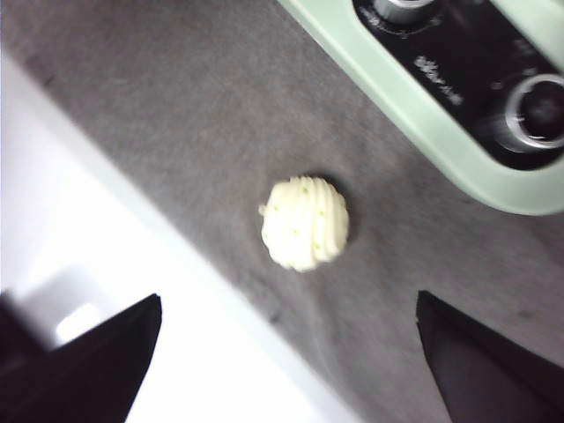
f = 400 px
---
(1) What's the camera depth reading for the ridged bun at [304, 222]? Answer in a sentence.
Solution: It's roughly 9.3 inches from the lens.
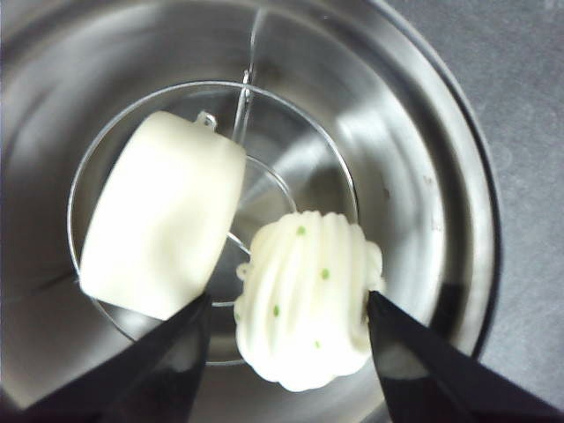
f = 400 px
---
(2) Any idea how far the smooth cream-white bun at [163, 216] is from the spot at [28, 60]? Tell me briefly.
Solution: 3.7 inches or so.
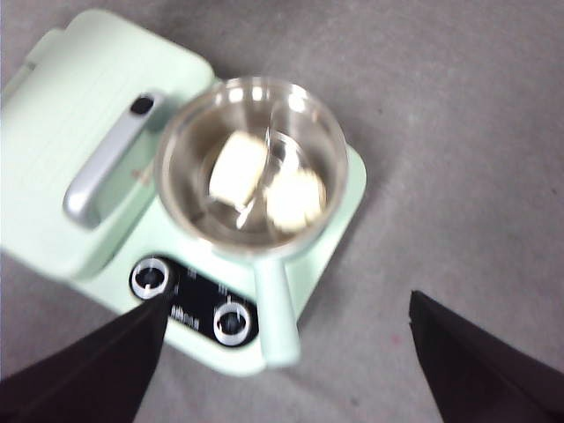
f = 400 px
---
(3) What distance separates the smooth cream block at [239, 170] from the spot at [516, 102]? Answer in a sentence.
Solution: It's about 14.8 inches.
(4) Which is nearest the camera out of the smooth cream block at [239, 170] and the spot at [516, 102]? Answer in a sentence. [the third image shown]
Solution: That's the smooth cream block at [239, 170].
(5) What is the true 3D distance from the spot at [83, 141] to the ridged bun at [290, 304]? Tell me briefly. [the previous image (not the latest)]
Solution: Close to 4.9 inches.
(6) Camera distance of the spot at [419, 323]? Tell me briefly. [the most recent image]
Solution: About 4.5 inches from the camera.
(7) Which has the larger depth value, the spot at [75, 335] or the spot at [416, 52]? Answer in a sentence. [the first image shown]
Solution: The spot at [75, 335] is more distant.
